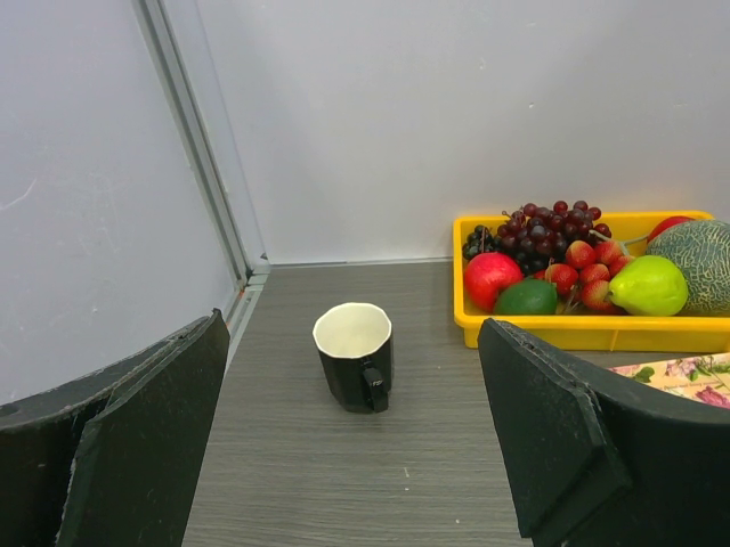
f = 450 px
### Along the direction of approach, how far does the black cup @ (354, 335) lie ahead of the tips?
19.4cm

